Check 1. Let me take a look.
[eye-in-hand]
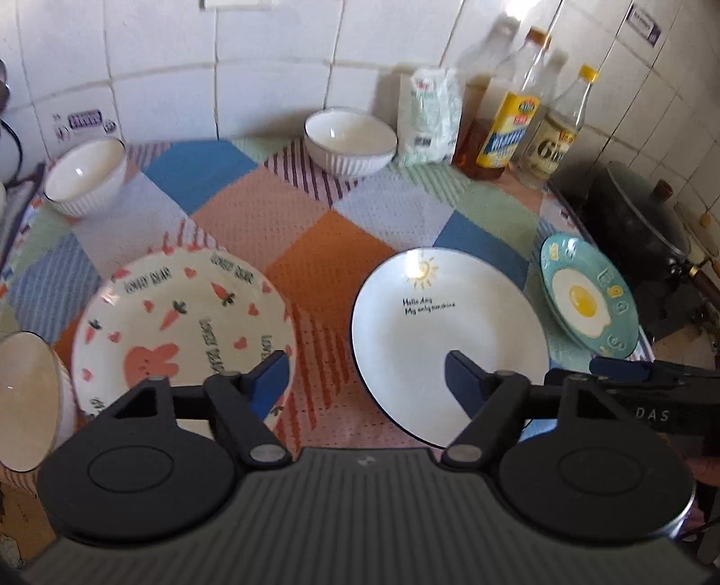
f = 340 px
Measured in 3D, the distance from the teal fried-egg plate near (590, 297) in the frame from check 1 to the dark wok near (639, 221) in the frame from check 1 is 0.194 m.
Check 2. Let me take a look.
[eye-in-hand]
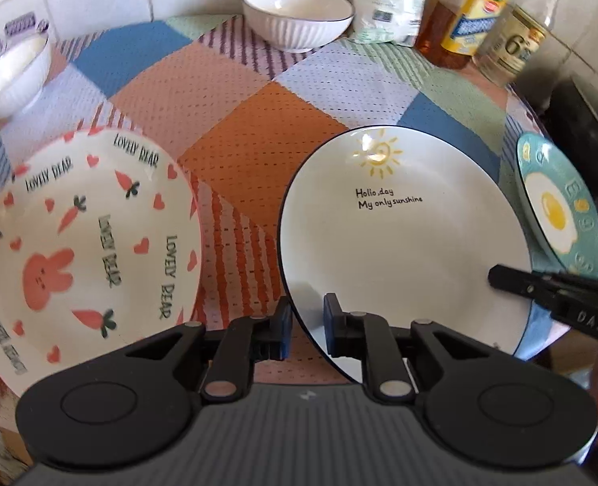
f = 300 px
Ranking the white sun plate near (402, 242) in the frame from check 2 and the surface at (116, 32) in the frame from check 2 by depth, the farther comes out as the surface at (116, 32) in the frame from check 2.
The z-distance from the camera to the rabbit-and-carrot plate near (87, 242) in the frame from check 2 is 0.174 m.
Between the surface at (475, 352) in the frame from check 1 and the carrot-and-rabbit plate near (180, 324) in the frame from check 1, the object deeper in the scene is the surface at (475, 352) in the frame from check 1.
